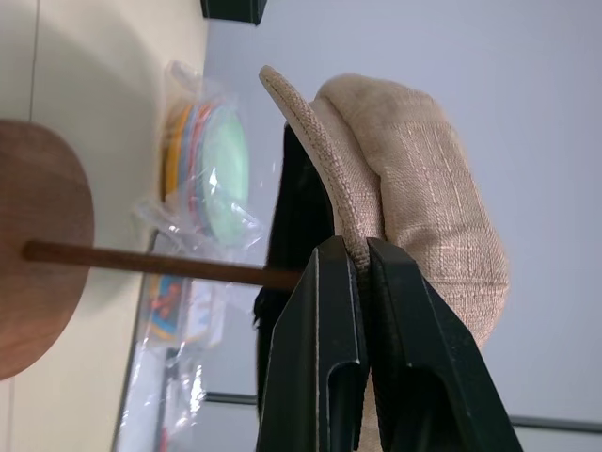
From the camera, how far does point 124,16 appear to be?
1.049ft

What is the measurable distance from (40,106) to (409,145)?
22.1cm

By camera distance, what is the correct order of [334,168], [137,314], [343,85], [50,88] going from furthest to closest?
[137,314], [50,88], [343,85], [334,168]

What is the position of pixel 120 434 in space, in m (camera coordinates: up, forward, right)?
(-0.195, 0.343, -0.164)

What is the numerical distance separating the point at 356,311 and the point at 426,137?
86mm

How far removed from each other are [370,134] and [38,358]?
22.6 centimetres

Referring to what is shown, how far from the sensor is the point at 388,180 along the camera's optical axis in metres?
0.12

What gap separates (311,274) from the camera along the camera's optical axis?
7.4 centimetres

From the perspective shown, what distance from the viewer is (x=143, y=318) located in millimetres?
364

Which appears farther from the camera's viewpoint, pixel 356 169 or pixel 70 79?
pixel 70 79

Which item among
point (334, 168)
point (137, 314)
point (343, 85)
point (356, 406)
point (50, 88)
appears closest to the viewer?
point (356, 406)

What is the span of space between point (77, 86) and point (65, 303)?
0.15 meters

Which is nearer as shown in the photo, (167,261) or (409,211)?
(409,211)

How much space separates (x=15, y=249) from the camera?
7.47 inches

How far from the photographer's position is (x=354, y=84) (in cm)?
15.2

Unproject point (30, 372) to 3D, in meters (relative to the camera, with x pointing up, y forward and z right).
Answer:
(-0.088, 0.221, -0.160)

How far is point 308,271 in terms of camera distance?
0.07 metres

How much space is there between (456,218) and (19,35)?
24.4 cm

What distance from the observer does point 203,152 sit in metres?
0.40

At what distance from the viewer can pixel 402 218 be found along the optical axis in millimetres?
110

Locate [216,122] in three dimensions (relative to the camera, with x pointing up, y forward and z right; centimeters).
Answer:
(11.7, 42.3, -9.0)

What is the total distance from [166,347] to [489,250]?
14.32 inches

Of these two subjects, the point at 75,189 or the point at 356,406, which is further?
the point at 75,189
